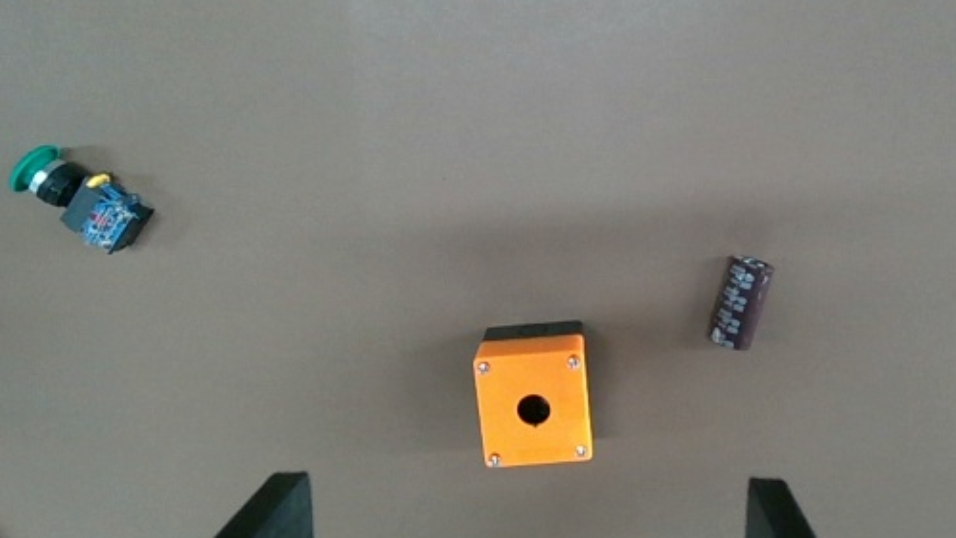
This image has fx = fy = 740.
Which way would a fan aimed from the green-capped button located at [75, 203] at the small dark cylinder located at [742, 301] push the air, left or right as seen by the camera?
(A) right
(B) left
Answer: A
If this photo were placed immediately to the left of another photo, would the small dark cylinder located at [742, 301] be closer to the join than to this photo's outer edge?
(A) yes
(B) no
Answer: A
